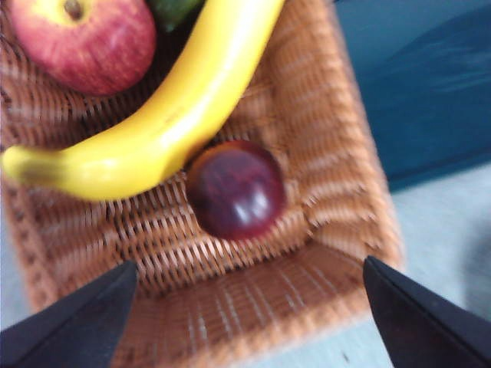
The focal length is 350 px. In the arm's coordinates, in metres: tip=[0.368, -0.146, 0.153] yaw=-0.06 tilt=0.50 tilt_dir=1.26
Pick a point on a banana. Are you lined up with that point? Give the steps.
Banana: pixel (126, 159)
Going straight down, the gripper lands at: (229, 247)
Error right in the picture ≈ -0.059 m
Error up in the picture ≈ 0.051 m
Picture right, in the arm's axes = (cos(yaw), sin(yaw)) = (cos(-0.06), sin(-0.06)) = (0.998, -0.060)
Picture up, in the arm's axes = (-sin(yaw), cos(yaw)) = (0.060, 0.998)
Move = error right * picture right + error up * picture up = -0.059 * (0.998, -0.060) + 0.051 * (0.060, 0.998) = (-0.056, 0.054) m
New position = tip + move = (0.368, -0.146) + (-0.056, 0.054) = (0.312, -0.092) m
Distance to move = sqrt((-0.056)^2 + 0.054^2) = 0.078 m
Lined up (within 0.02 m)? 0.078 >= 0.02, so no
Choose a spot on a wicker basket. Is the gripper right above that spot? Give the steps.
Wicker basket: pixel (219, 302)
Going straight down, the gripper lands at: (229, 247)
Error right in the picture ≈ -0.008 m
Error up in the picture ≈ -0.032 m
Picture right, in the arm's axes = (cos(yaw), sin(yaw)) = (cos(-0.06), sin(-0.06)) = (0.998, -0.060)
Picture up, in the arm's axes = (-sin(yaw), cos(yaw)) = (0.060, 0.998)
Move = error right * picture right + error up * picture up = -0.008 * (0.998, -0.060) + (-0.032) * (0.060, 0.998) = (-0.010, -0.031) m
New position = tip + move = (0.368, -0.146) + (-0.010, -0.031) = (0.358, -0.177) m
Distance to move = sqrt((-0.010)^2 + (-0.031)^2) = 0.033 m
Lined up (within 0.02 m)? 0.033 >= 0.02, so no
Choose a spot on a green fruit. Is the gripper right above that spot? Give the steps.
Green fruit: pixel (171, 13)
Going straight down, the gripper lands at: (229, 247)
Error right in the picture ≈ -0.039 m
Error up in the picture ≈ 0.141 m
Picture right, in the arm's axes = (cos(yaw), sin(yaw)) = (cos(-0.06), sin(-0.06)) = (0.998, -0.060)
Picture up, in the arm's axes = (-sin(yaw), cos(yaw)) = (0.060, 0.998)
Move = error right * picture right + error up * picture up = -0.039 * (0.998, -0.060) + 0.141 * (0.060, 0.998) = (-0.030, 0.143) m
New position = tip + move = (0.368, -0.146) + (-0.030, 0.143) = (0.338, -0.003) m
Distance to move = sqrt((-0.030)^2 + 0.143^2) = 0.146 m
Lined up (within 0.02 m)? 0.146 >= 0.02, so no
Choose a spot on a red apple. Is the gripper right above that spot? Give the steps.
Red apple: pixel (94, 45)
Going straight down, the gripper lands at: (229, 247)
Error right in the picture ≈ -0.073 m
Error up in the picture ≈ 0.106 m
Picture right, in the arm's axes = (cos(yaw), sin(yaw)) = (cos(-0.06), sin(-0.06)) = (0.998, -0.060)
Picture up, in the arm's axes = (-sin(yaw), cos(yaw)) = (0.060, 0.998)
Move = error right * picture right + error up * picture up = -0.073 * (0.998, -0.060) + 0.106 * (0.060, 0.998) = (-0.066, 0.110) m
New position = tip + move = (0.368, -0.146) + (-0.066, 0.110) = (0.302, -0.036) m
Distance to move = sqrt((-0.066)^2 + 0.110^2) = 0.128 m
Lined up (within 0.02 m)? 0.128 >= 0.02, so no
